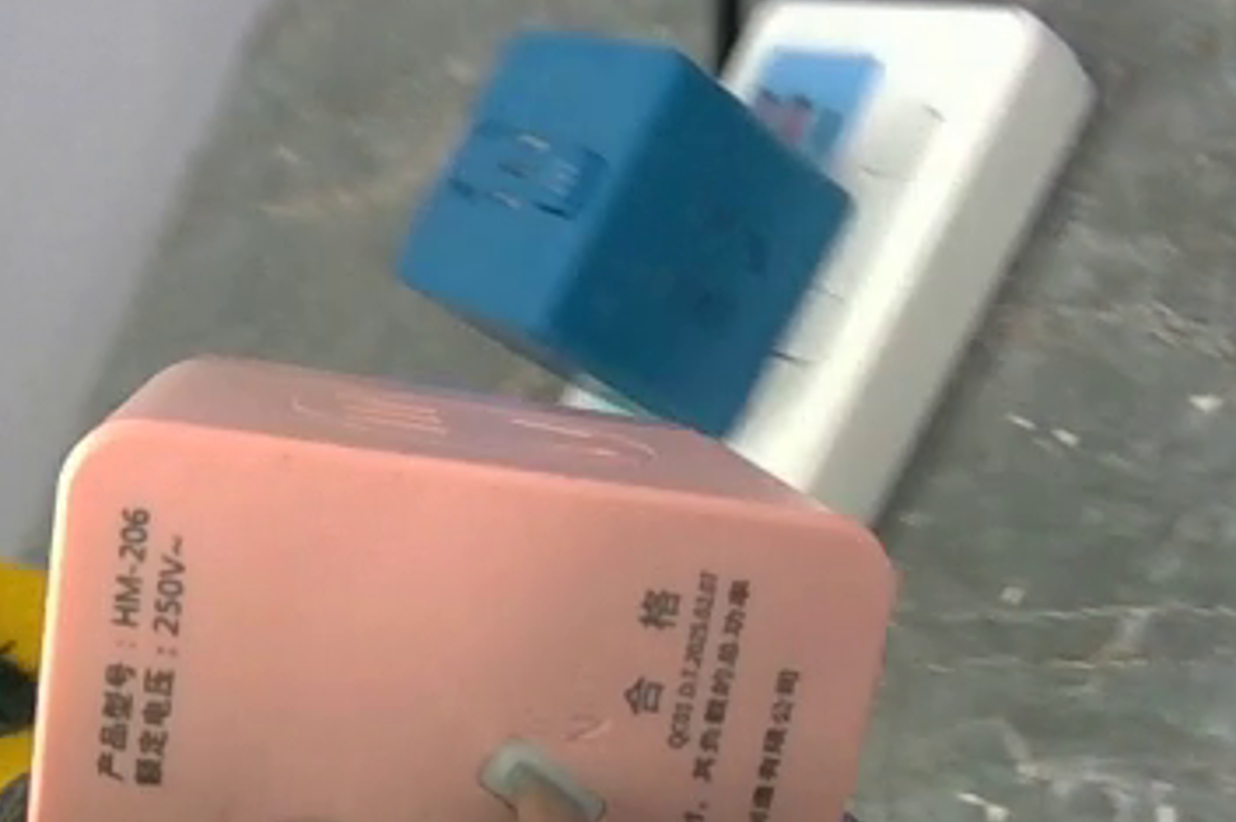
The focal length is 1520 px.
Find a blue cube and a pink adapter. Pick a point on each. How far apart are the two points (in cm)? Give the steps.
Blue cube: at (628, 222), depth ≈ 28.3 cm
Pink adapter: at (463, 634), depth ≈ 10.7 cm
Difference in the image plane ≈ 8.4 cm
Depth difference = 28.3 - 10.7 = 17.6 cm
Straight-line distance = √(difference in the image plane² + depth difference²) = √(8.4² + 17.6²) = 19.5 cm
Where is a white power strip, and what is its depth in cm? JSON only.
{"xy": [926, 92], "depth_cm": 30.6}
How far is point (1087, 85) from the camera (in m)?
0.306
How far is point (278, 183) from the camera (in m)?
0.568
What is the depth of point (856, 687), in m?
0.110
